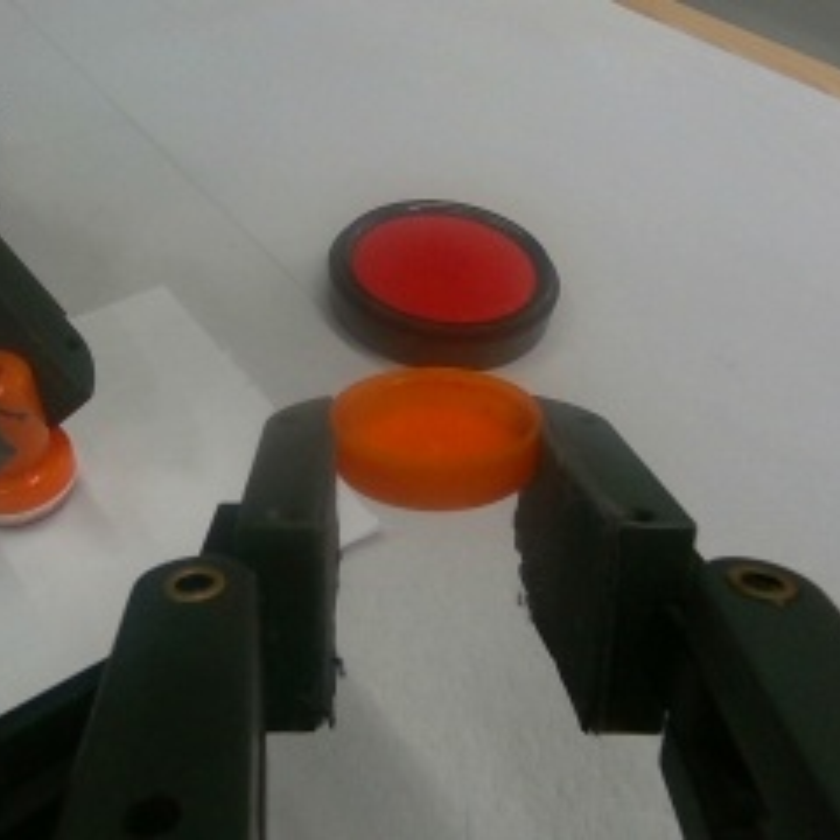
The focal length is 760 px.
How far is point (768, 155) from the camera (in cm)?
31.5
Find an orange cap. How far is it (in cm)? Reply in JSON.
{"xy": [12, 498], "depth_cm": 15.8}
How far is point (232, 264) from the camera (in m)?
0.24
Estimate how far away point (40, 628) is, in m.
0.15
